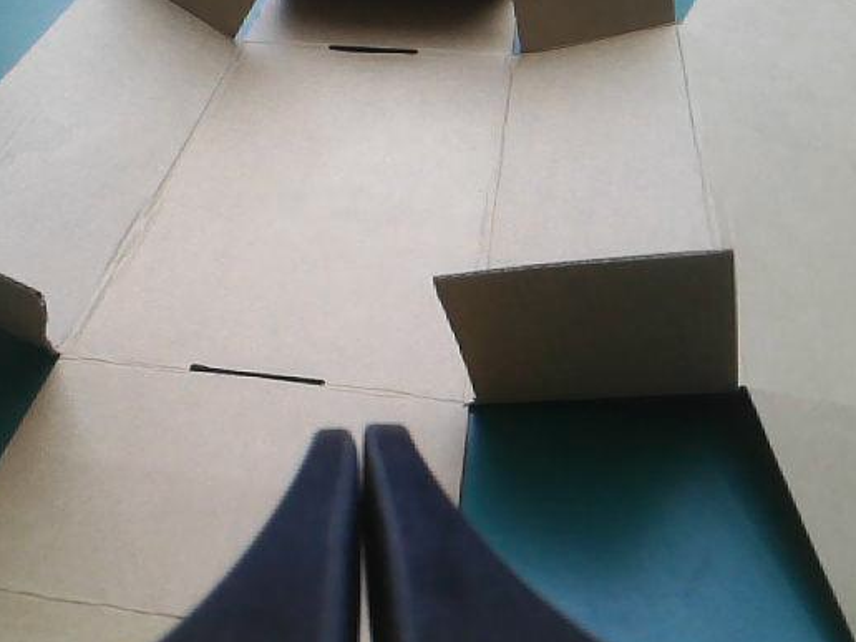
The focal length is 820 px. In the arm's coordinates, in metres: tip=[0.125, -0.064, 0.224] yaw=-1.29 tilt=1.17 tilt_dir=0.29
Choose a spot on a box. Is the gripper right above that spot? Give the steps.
Box: pixel (325, 213)
Going straight down, the gripper lands: below the picture
Offset right in the picture ≈ -0.016 m
Offset up in the picture ≈ 0.259 m
Picture right, in the arm's axes = (cos(yaw), sin(yaw)) = (cos(-1.29), sin(-1.29)) = (0.277, -0.961)
Picture up, in the arm's axes = (-sin(yaw), cos(yaw)) = (0.961, 0.277)
Move = offset right · picture right + offset up · picture up = -0.016 · (0.277, -0.961) + 0.259 · (0.961, 0.277) = (0.244, 0.087) m
New position = tip + move = (0.125, -0.064) + (0.244, 0.087) = (0.369, 0.023) m
Distance to move = √(0.244² + 0.087²) = 0.259 m
Lined up (within 0.02 m)? 0.259 ≥ 0.02, so no
